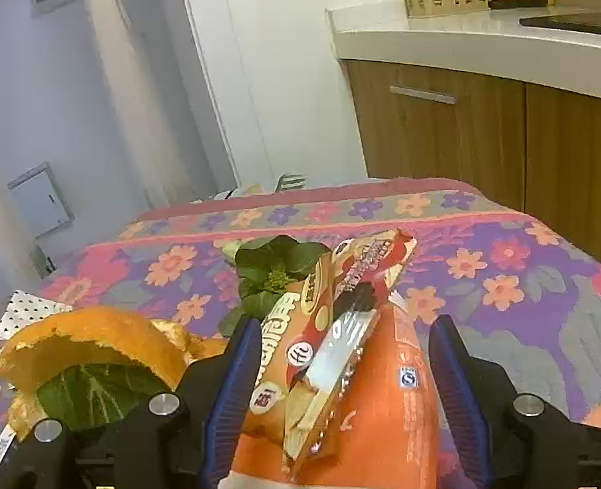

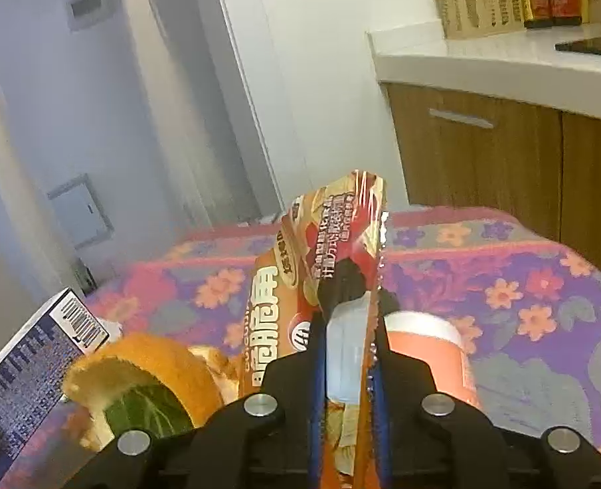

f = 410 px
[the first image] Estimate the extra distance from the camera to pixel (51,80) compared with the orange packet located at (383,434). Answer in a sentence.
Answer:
Compared with the orange packet located at (383,434), pixel (51,80) is farther from the lens by 1491mm.
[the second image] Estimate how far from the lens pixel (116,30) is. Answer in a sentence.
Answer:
From the lens, pixel (116,30) is about 1682mm away.
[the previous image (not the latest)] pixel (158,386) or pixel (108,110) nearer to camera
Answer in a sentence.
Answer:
Of pixel (108,110) and pixel (158,386), the one nearer the lens is pixel (158,386).
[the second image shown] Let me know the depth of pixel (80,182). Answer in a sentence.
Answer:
From the look of it, pixel (80,182) is 1899mm from the camera.
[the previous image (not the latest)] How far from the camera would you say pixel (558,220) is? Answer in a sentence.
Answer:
The distance between the lens and pixel (558,220) is 422mm.
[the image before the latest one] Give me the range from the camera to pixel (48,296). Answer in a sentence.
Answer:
Seen from the camera, pixel (48,296) lies at a depth of 374mm.
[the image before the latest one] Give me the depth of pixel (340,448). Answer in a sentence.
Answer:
From the lens, pixel (340,448) is about 130mm away.
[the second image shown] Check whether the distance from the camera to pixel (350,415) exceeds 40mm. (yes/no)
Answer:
Yes.
